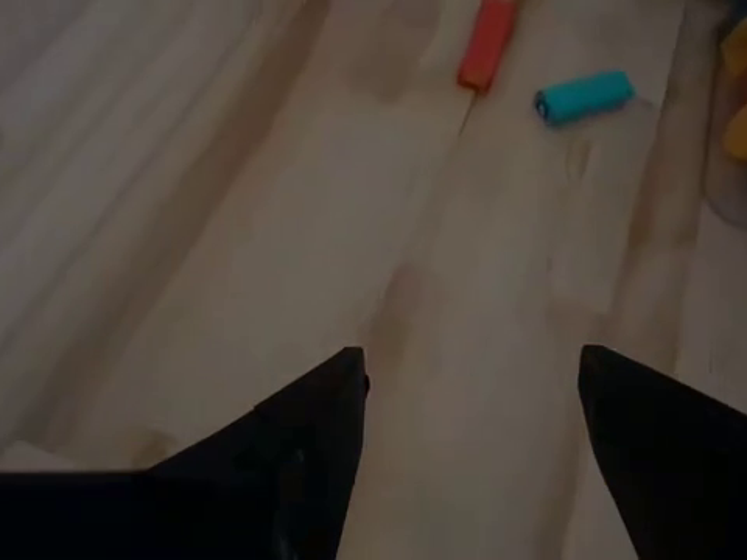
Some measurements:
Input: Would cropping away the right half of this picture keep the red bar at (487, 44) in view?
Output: no
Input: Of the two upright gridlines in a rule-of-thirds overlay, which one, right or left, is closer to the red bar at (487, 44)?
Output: right
